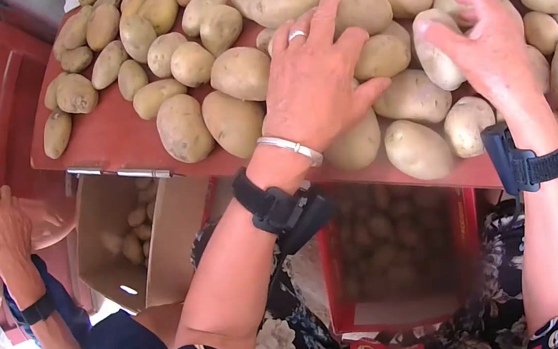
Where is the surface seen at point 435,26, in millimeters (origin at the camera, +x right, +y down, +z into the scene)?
(123, -126, 215)

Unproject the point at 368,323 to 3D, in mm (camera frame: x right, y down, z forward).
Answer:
(149, 266, 494)

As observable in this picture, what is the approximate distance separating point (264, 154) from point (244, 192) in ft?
0.116

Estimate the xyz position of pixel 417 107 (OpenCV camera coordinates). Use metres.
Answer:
(0.133, -0.067, 0.280)

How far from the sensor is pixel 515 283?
0.242 metres

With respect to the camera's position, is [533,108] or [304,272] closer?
[533,108]

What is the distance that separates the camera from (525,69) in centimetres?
16.8

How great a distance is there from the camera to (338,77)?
23.1cm

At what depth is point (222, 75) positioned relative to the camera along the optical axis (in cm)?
30.2

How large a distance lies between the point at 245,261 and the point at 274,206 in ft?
0.175

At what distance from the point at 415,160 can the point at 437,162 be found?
2.2 cm

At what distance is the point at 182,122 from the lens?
1.111 ft

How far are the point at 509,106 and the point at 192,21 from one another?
373mm

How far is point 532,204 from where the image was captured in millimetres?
194

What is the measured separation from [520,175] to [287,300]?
282 millimetres

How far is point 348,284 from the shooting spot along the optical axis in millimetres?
630

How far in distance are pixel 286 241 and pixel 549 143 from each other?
0.244 metres

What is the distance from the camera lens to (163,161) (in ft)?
1.318

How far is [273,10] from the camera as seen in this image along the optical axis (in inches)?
11.76
